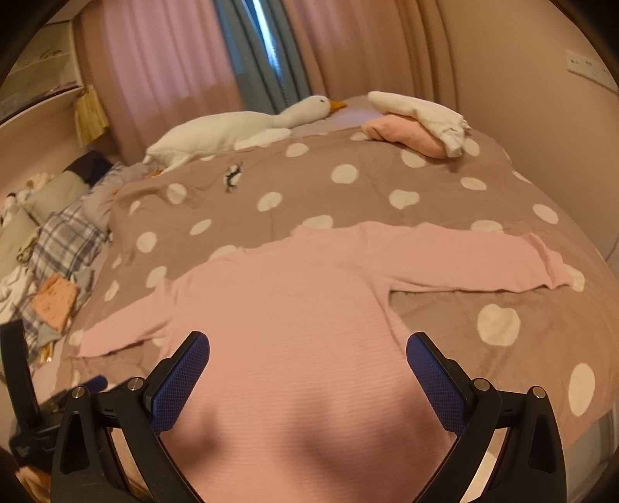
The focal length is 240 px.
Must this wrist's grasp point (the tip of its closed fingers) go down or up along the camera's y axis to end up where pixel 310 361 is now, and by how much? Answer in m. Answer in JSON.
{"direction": "down", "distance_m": 0.079}

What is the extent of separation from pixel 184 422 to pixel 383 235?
0.421m

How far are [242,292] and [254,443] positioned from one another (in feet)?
0.779

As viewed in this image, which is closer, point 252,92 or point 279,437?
point 279,437

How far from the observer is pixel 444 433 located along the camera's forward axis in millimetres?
168

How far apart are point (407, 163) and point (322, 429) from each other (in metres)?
0.604

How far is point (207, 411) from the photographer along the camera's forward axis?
0.243 m

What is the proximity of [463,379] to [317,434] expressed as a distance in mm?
200

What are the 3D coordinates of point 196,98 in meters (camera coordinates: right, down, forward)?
(-0.700, -1.037, 1.087)

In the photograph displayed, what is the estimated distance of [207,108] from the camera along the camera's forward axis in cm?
114.1

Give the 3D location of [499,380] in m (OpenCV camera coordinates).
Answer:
(0.212, 0.127, 0.179)

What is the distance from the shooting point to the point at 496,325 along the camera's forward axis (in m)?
0.228

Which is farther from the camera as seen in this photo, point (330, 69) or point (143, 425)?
point (330, 69)

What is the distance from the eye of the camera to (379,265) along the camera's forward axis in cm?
35.1

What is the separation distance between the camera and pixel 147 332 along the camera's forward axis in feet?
1.171

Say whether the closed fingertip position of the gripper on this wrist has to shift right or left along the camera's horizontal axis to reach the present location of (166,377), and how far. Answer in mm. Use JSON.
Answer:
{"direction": "left", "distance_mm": 55}

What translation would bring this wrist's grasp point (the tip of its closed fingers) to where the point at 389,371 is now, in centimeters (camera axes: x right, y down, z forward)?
(8.9, 8.2, 11.1)

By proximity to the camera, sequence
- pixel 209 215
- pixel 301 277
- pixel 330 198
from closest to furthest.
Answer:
pixel 301 277 < pixel 330 198 < pixel 209 215

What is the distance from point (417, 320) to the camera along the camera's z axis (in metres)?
0.275

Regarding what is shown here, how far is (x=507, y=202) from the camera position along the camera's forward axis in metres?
0.373

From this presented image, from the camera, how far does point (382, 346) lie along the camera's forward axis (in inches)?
10.44

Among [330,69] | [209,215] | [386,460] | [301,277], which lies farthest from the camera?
[330,69]

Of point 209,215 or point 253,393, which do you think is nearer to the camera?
point 253,393

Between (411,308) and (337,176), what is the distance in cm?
40.6

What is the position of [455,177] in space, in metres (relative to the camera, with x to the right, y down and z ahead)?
(0.360, -0.217, 0.481)

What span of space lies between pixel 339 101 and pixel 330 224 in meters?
0.967

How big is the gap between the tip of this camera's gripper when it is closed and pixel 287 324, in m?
0.195
